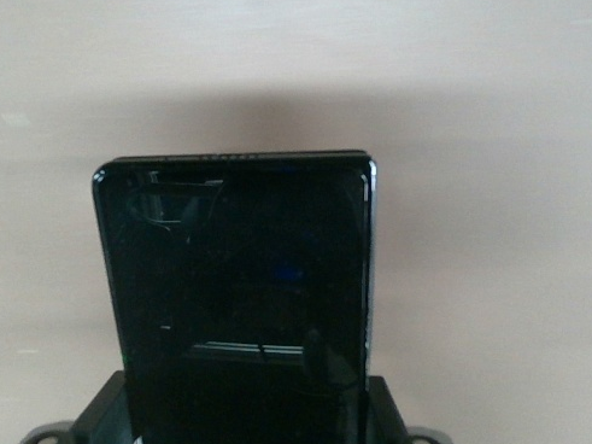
Operator: Find the depth of point (306, 297).
Robot: Its depth is about 12.0 centimeters.
Operator: As seen in the photo, which lies farther from the camera: point (209, 97) or point (11, 339)?
Robot: The more distant is point (11, 339).
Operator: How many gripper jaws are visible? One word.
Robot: Two
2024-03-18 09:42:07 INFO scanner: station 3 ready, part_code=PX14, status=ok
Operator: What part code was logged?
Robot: PX14
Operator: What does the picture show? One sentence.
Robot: A black, rounded-corner device that looks like a phone is between the gripper's jaws, against a pale beige surface.
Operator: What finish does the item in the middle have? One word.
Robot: Glossy
Operator: Say the depth of the slim black glossy phone at (239, 293).
Robot: About 12.0 centimeters.
Operator: does point (510, 99) exceed 8 centimeters in distance from the camera
Yes or no?
Robot: Yes.
